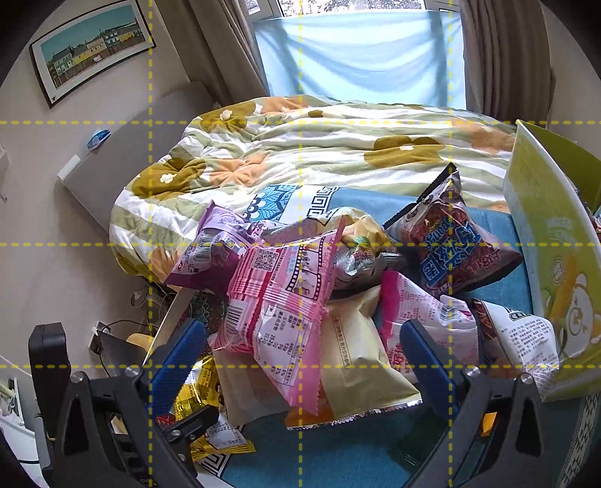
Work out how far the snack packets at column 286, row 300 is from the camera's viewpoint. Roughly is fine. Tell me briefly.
That's 13 cm.
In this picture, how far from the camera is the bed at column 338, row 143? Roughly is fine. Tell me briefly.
The bed at column 338, row 143 sits about 77 cm away.
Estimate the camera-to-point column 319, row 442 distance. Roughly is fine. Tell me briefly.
Depth: 15 cm.
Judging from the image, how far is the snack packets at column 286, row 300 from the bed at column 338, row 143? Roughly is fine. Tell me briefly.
approx 79 cm
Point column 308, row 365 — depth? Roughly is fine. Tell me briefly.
The depth is 11 cm.
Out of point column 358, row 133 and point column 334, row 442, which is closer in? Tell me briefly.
I'd say point column 334, row 442.
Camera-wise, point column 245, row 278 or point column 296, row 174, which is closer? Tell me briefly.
Point column 245, row 278, by the look of it.
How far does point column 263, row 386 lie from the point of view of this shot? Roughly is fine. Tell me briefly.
Close to 16 cm.
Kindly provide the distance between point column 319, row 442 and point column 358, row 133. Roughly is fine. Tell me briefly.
approx 89 cm
